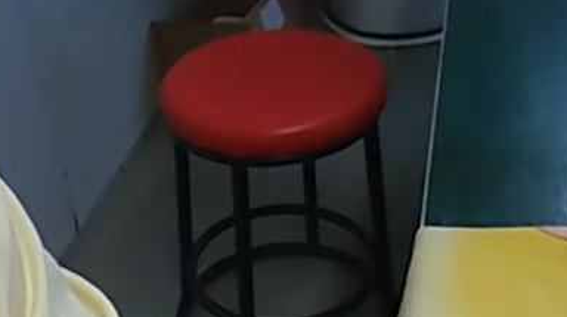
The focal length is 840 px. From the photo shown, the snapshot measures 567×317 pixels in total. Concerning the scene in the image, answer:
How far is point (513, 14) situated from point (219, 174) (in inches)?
26.32

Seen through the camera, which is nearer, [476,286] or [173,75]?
[476,286]

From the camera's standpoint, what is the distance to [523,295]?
1.242 feet

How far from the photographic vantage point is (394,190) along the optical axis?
1.415 m

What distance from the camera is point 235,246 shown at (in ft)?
4.495

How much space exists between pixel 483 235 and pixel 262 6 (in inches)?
81.98

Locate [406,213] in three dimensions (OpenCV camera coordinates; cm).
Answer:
(20.9, 9.3, 142.3)

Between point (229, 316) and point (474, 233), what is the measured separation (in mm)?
961

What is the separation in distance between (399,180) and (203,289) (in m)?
0.372

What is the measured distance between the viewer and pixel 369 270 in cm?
157.6

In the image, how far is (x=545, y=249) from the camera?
39.8cm

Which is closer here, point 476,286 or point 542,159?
point 476,286

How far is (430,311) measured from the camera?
377 millimetres

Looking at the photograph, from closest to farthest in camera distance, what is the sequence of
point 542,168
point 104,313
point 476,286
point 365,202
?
1. point 104,313
2. point 476,286
3. point 542,168
4. point 365,202

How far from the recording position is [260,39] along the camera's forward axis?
1406 millimetres

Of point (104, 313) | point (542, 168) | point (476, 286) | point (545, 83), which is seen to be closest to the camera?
point (104, 313)

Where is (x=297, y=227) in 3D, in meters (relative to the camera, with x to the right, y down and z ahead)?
(0.027, 0.134, 1.616)

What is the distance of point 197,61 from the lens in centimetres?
134.4

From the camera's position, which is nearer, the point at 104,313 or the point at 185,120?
the point at 104,313

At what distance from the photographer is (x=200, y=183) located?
1432mm

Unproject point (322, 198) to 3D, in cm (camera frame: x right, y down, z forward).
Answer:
(7.3, 7.5, 157.3)

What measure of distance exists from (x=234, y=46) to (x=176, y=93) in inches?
7.51

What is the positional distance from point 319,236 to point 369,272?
0.118 meters
